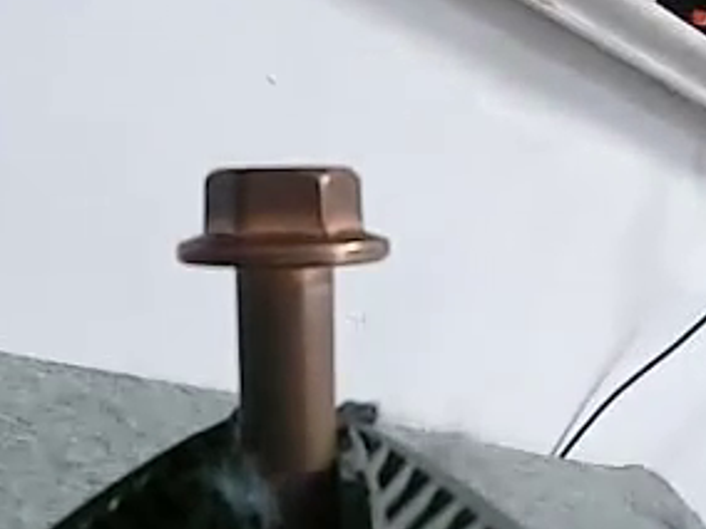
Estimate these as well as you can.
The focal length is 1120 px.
Q1. Distance of point (x=103, y=227) from the lens? Round it.
A1. about 0.48 m

Q2. From the camera's viewpoint, is the copper bolt near (x=282, y=329) closer in than point (x=490, y=478)? (yes/no)
A2. yes

Q3. Depth reading at point (x=359, y=16)? Round it.
A3. about 0.51 m

Q4. How much distance lies between the copper bolt near (x=282, y=329) and point (x=490, y=478), point to point? Round it.
A4. about 0.54 m

Q5. Estimate, in the real 3D scene, the distance from point (x=103, y=227) to point (x=543, y=415). Round it.
A5. about 0.35 m

